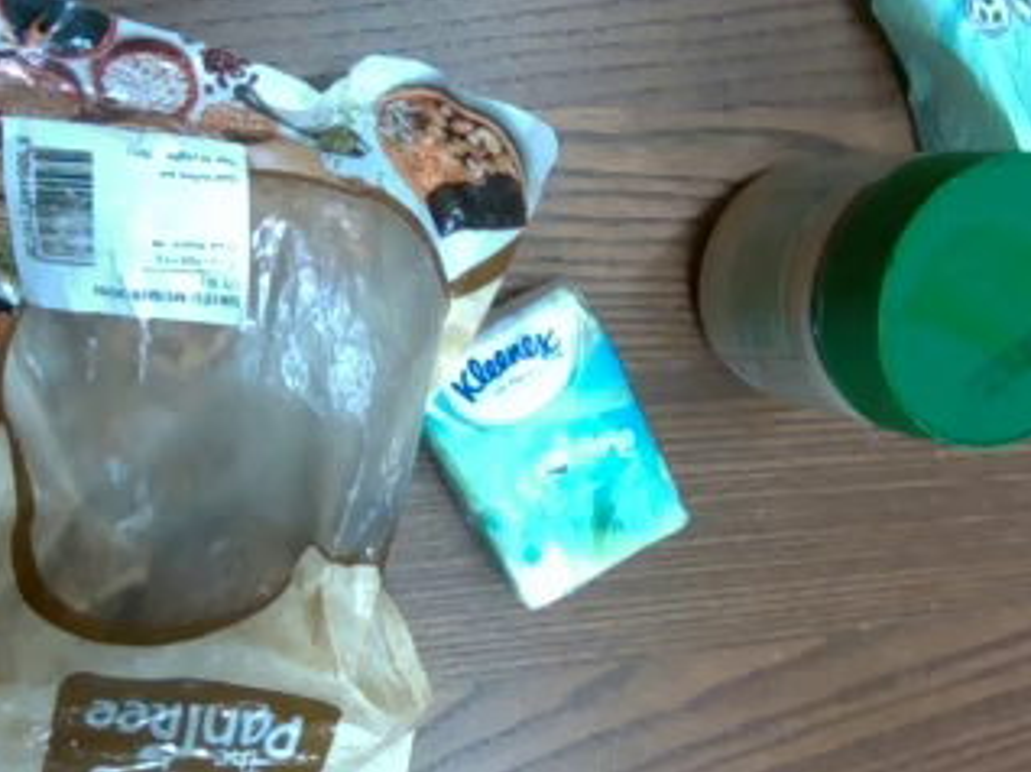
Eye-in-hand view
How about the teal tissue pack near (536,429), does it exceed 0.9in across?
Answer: yes
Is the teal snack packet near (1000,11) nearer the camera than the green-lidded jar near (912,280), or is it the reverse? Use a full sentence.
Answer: Between the teal snack packet near (1000,11) and the green-lidded jar near (912,280), the one more in the foreground is the green-lidded jar.
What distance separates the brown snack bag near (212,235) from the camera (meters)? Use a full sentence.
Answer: Seen from the camera, the brown snack bag near (212,235) lies at a depth of 0.220m.
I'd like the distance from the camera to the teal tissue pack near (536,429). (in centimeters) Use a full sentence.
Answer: The teal tissue pack near (536,429) lies at roughly 27.5cm from the camera.
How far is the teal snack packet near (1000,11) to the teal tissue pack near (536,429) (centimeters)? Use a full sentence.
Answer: As the crow flies, the teal snack packet near (1000,11) to the teal tissue pack near (536,429) is 16.7cm.
